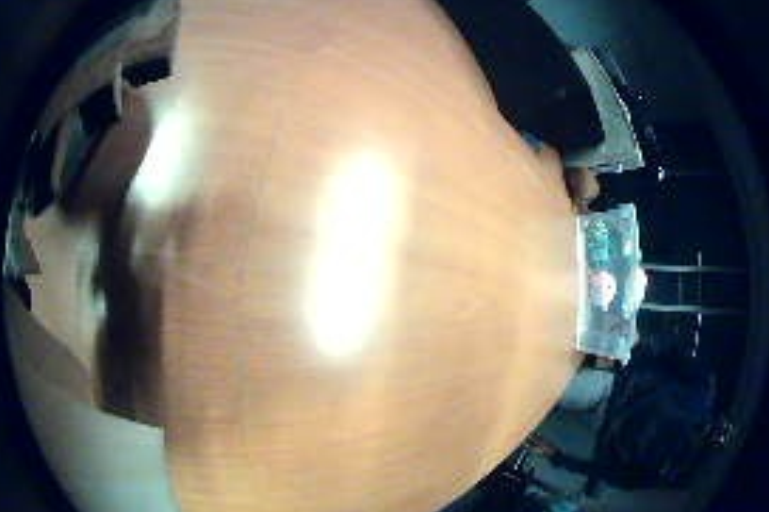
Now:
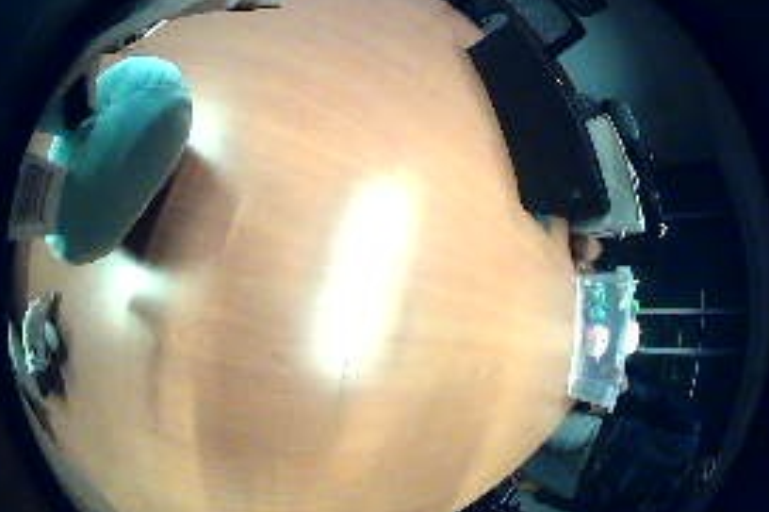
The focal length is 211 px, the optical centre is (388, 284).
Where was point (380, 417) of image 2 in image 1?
[319, 370]
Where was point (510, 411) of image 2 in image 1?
[516, 366]
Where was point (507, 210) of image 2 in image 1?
[485, 119]
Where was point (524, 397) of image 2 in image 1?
[531, 349]
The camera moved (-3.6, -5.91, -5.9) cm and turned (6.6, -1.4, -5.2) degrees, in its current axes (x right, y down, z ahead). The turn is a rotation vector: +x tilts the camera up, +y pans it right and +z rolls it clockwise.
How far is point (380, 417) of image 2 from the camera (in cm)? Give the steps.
Same point in image 1: (319, 370)
Lens distortion: too large to triangulate
Depth ≈ 17.2 cm
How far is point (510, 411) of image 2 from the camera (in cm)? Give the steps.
Same point in image 1: (516, 366)
Lens distortion: too large to triangulate
Depth ≈ 30.0 cm
